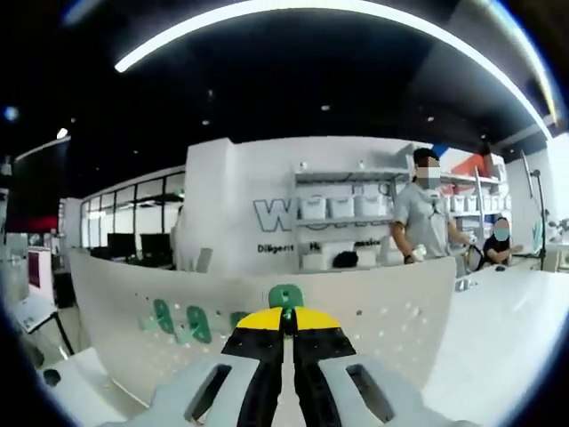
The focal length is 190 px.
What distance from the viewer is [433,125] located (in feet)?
6.567

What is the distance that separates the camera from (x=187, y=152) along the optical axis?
283.1cm

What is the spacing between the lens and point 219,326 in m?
0.157

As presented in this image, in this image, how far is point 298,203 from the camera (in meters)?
2.085

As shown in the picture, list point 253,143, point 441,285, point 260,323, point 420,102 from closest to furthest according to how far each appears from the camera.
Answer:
point 260,323 → point 441,285 → point 420,102 → point 253,143

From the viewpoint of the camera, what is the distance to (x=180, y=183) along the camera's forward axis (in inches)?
130.77

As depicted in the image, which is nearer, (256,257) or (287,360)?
(287,360)

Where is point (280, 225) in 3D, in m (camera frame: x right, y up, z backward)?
(-0.103, -0.072, -2.677)

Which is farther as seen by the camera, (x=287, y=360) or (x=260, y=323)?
(x=287, y=360)

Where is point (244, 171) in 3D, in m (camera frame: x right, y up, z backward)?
(-0.668, 0.753, -2.768)

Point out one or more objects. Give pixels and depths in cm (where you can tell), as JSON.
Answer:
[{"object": "dark ceiling", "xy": [293, 98], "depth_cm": 188.6}, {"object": "long curved light strip", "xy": [311, 4]}, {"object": "white wall", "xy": [249, 205], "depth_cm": 273.5}, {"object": "pegboard", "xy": [391, 307], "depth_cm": 14.2}]

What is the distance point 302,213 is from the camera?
2.008 metres

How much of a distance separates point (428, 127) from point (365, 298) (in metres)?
3.265

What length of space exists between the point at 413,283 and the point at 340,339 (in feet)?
0.398

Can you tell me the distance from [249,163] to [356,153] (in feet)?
5.368

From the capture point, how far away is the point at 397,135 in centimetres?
245.8

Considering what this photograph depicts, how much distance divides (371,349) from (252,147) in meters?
2.992

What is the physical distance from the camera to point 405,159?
2180mm
